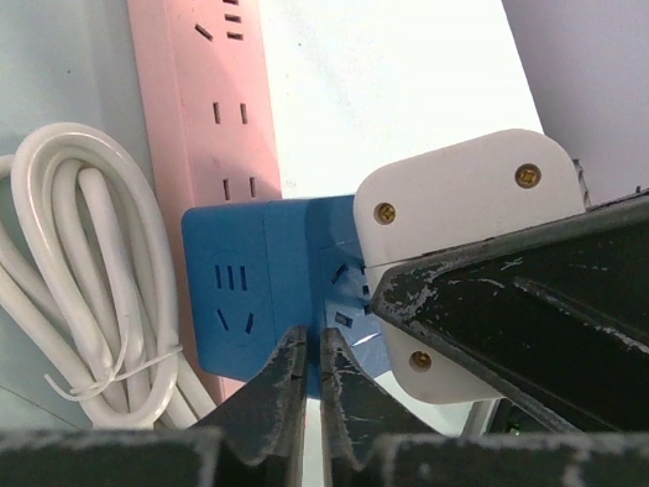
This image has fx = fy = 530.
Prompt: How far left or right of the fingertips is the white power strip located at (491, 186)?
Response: right 4 cm

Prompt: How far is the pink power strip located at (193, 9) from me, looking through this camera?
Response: 19 cm

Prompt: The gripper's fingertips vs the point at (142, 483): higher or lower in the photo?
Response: higher

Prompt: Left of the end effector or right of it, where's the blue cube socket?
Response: left

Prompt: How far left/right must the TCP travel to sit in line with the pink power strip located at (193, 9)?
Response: left 4 cm

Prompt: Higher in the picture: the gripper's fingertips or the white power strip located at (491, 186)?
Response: the white power strip located at (491, 186)

